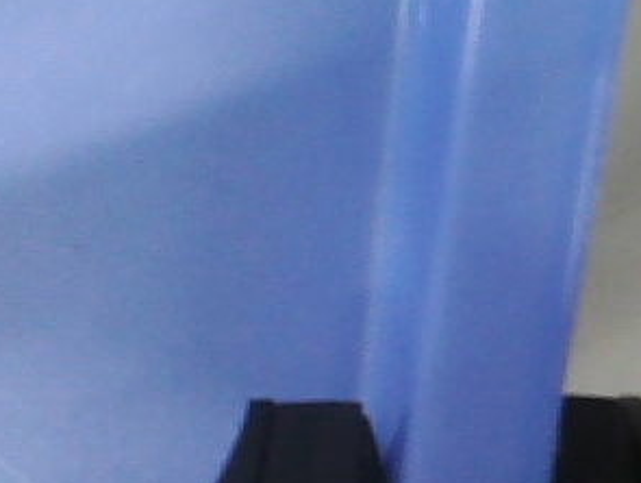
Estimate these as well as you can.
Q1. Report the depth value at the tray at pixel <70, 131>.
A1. It's about 6.6 in away.

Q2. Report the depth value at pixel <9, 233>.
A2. It's about 6.4 in away.

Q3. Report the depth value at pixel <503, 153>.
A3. It's about 3.7 in away.

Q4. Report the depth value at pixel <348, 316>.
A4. It's about 6.5 in away.

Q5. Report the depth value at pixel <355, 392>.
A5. It's about 6.6 in away.

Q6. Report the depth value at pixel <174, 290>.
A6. It's about 6.4 in away.

